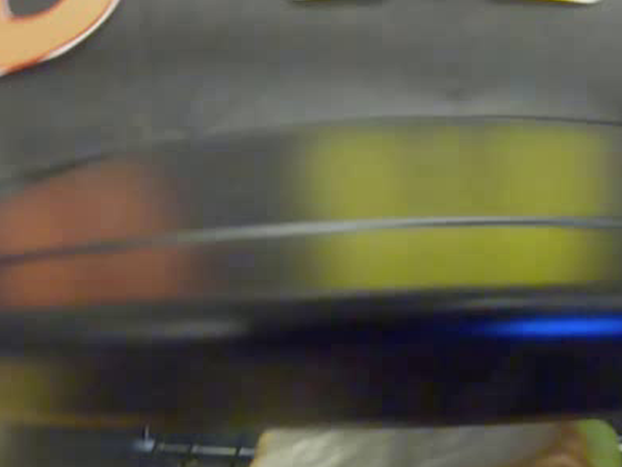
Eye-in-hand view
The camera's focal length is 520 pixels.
Q: Range to the point at column 416, row 61? Roughly is fine.
A: 50 centimeters
Q: From the camera, how far is the point at column 259, row 90? Roughly is fine.
A: 52 centimeters
Q: What depth does the camera see the point at column 69, row 96 at? Roughly is fine.
A: 54 centimeters
Q: Measure the point at column 32, row 117 to the point at column 69, row 96, straight line. Roughly is fine.
A: 6 centimeters
Q: For this image, is the point at column 398, row 111 less than 120 centimeters away from the camera? Reply YES or NO.
A: YES
Q: How far is the point at column 32, row 117 from me, looking through this camera? Roughly is fine.
A: 55 centimeters
Q: what depth is the point at column 19, row 149 at
Roughly is fine.
A: 56 centimeters
